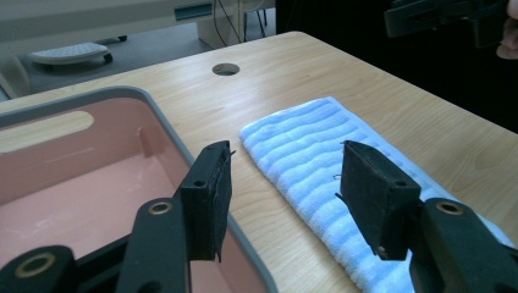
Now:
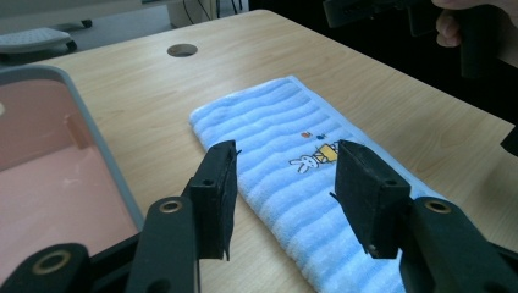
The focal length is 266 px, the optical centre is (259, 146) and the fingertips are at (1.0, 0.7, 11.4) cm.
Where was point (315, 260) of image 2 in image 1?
[365, 266]
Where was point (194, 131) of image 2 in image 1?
[245, 145]
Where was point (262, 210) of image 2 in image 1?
[312, 219]
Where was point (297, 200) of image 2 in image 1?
[344, 212]
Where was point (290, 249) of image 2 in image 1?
[339, 255]
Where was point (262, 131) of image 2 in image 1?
[306, 147]
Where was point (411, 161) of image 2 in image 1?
[446, 180]
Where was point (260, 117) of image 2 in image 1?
[304, 135]
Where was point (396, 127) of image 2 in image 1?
[430, 148]
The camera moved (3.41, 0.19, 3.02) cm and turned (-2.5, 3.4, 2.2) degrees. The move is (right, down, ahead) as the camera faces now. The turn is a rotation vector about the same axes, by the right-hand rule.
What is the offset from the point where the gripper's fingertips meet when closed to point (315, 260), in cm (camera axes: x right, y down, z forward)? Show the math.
Same point in image 1: (365, 266)
Lens distortion: small
With the camera's turn undone = (365, 266) rotated by (2.5, -3.4, -2.2) degrees = (350, 246)
Shift in x = 350 - 315 = 35 px
Pixels from centre = 350 - 259 = 91 px
Depth = (focal length × move right - pixels from centre × move ahead) / shift = (266 × 3.41 - 91 × 3.02) / 35 = (907.06 - 274.82) / 35 = 632.24 / 35 = 18.1 cm
Right of the camera = (x - centre x) × depth / focal length = (315 - 259) × 18.1 / 266 = 3.8 cm
Down from the camera = (y - centre y) × depth / focal length = (260 - 146) × 18.1 / 266 = 7.8 cm
From the fingertips = (right, down, depth) - fingertips = (3.8, 7.8, 18.1) - (1.0, 0.7, 11.4) = (2.8, 7.1, 6.7) cm
Between the fingers? no
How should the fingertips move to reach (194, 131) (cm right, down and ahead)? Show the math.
Same point in image 1: (245, 145)
Lens distortion: small
With the camera's turn undone = (245, 145) rotated by (2.5, -3.4, -2.2) degrees = (229, 134)
Shift in x = 229 - 194 = 35 px
Pixels from centre = 229 - 259 = -30 px
Depth = (focal length × move right - pixels from centre × move ahead) / shift = (266 × 3.41 - (-30) × 3.02) / 35 = (907.06 - (-90.6)) / 35 = 997.66 / 35 = 28.5 cm
Right of the camera = (x - centre x) × depth / focal length = (194 - 259) × 28.5 / 266 = -7.0 cm
Down from the camera = (y - centre y) × depth / focal length = (131 - 146) × 28.5 / 266 = -1.6 cm
From the fingertips = (right, down, depth) - fingertips = (-7.0, -1.6, 28.5) - (1.0, 0.7, 11.4) = (-8.0, -2.3, 17.1) cm
Between the fingers? no
